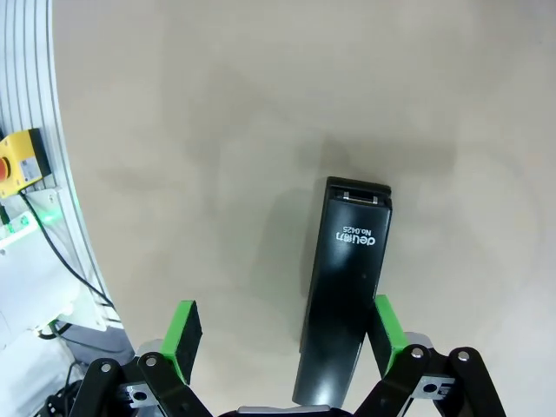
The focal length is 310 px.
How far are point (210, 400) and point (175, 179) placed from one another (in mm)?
204

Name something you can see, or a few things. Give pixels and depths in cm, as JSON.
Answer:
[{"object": "stapler", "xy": [347, 294], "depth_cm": 13.4}]

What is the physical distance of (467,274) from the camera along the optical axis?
160 millimetres

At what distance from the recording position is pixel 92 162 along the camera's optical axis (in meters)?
0.18

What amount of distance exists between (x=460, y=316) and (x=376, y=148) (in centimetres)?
12.0

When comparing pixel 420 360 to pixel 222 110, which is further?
pixel 222 110

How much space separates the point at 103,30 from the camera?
150mm

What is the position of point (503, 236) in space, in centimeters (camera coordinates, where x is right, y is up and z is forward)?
(12.7, -1.3, 14.7)

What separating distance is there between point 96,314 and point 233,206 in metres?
0.40

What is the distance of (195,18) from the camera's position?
14.0 cm

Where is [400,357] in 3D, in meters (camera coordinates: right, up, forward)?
(0.040, -0.048, 0.092)

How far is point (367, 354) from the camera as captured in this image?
7.63 inches

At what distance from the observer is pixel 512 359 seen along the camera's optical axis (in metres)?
0.17

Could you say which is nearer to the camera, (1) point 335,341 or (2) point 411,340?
(2) point 411,340

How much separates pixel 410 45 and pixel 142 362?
172 millimetres

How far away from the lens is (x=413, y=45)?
0.412 feet

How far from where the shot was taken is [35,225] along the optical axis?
0.37 metres

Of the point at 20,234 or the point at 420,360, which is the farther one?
the point at 20,234
